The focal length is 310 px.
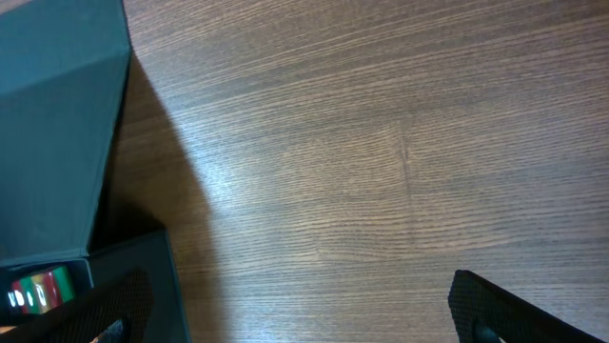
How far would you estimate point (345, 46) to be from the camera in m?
0.23

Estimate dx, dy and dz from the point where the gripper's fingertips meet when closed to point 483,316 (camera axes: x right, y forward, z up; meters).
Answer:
(0.047, -0.017, -0.002)

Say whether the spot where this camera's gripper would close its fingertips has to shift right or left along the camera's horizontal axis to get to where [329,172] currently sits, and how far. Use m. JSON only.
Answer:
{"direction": "right", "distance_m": 0.022}

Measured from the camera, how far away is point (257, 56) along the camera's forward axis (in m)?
0.25

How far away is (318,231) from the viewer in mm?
249

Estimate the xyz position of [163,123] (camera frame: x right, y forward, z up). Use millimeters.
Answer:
(-124, 276, 42)

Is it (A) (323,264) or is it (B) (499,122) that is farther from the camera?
(A) (323,264)

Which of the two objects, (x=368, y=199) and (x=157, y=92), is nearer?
(x=368, y=199)

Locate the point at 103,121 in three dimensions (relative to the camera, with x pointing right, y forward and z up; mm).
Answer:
(-162, 251, 40)

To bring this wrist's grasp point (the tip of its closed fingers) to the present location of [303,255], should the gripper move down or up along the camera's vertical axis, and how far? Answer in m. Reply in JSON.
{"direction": "down", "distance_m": 0.035}

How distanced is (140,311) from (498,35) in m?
0.26

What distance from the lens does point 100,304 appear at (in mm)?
71

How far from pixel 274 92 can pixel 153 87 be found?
115 mm

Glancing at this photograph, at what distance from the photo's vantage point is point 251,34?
25.1 centimetres

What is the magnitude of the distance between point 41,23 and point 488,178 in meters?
0.42

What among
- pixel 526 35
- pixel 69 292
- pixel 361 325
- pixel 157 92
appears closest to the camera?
pixel 526 35

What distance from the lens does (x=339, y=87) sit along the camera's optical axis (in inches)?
9.35

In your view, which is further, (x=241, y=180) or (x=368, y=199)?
(x=241, y=180)

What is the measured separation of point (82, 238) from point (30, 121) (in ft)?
0.53

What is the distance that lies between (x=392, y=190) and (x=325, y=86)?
0.10m

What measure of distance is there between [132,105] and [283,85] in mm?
145

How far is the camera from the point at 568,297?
21.1 centimetres

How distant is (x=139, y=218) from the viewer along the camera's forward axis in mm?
289

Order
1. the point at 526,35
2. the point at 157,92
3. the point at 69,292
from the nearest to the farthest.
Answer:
the point at 526,35 → the point at 157,92 → the point at 69,292

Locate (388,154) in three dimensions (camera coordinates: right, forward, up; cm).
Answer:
(6.5, 23.2, 1.2)

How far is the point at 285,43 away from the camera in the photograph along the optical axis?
0.24 m

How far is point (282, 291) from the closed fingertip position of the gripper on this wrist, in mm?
179
